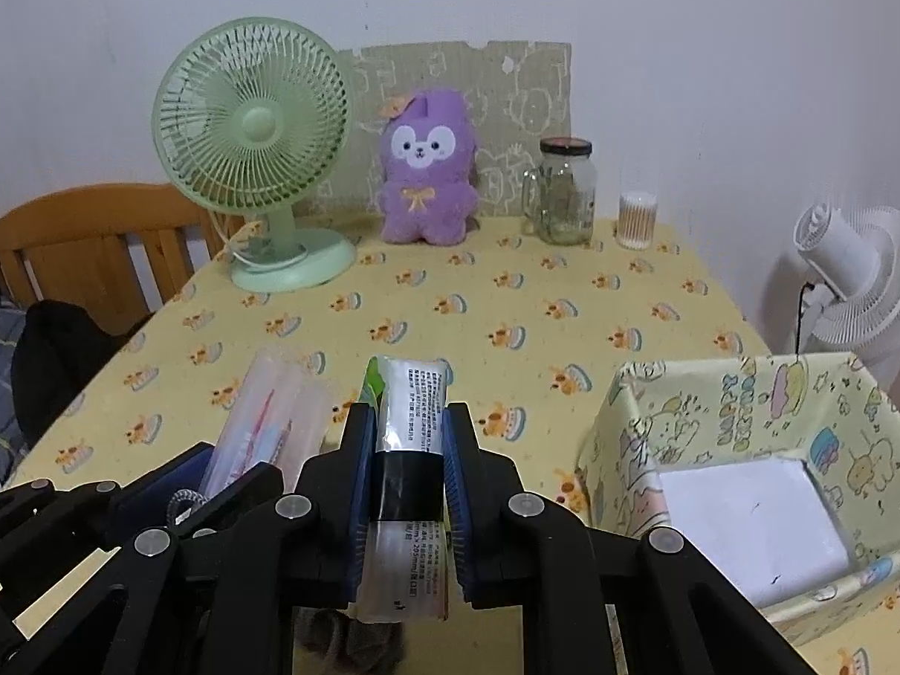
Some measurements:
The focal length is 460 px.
Prompt: A card covers exactly one half of the image, left or right. Which half must it be if the part of the yellow patterned box located at <700, 421> is showing? Answer in JSON.
Response: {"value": "left"}

Prompt: Placing cropped thumbnails of the green fan and the purple plush side by side in their original left-to-right order, which would be at the right end, the green fan or the purple plush? Answer in JSON.
Response: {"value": "the purple plush"}

Prompt: Pushing the green fan away from the purple plush: right or left, camera view? Answer in JSON.
Response: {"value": "left"}

Prompt: Is it false that the yellow patterned box located at <700, 421> sits left of the photo's centre? Answer in JSON.
Response: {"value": "yes"}

